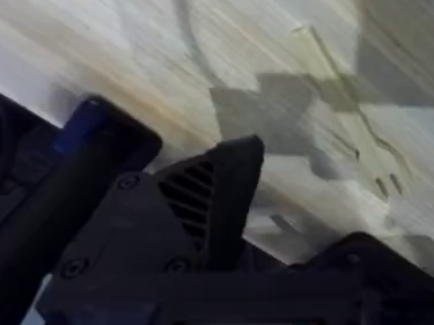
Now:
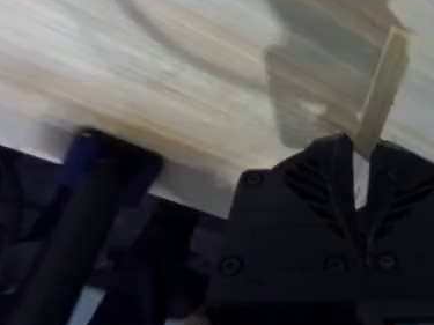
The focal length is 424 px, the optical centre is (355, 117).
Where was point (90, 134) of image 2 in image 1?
[97, 103]
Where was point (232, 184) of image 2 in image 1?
hidden
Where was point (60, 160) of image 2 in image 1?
[62, 124]
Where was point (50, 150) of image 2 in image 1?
[54, 112]
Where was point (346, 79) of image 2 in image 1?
[358, 94]
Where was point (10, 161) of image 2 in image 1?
[14, 116]
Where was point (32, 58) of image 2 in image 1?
[62, 17]
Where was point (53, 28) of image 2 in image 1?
out of view
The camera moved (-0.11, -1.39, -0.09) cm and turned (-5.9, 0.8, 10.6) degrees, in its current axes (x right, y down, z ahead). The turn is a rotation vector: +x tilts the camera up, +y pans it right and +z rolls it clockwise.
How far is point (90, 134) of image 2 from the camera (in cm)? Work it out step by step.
Match in image 1: (97, 103)
Lens distortion: small
Without the rotation = (97, 103) rotated by (5.9, -0.8, -10.6) degrees = (86, 108)
Disparity in y = 108 - 134 = -26 px
Pixels from centre = 108 - 117 = -9 px
Depth = (focal length * move down - pixels from centre * move ahead) / disparity = (424 * (-1.39) - (-9) * (-0.09)) / (-26) = (-589.36 - 0.81) / (-26) = -590.17 / (-26) = 22.7 cm
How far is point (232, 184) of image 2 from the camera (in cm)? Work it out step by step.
Match in image 1: hidden, so can't triangulate
Depth by eye ≈ 26.2 cm
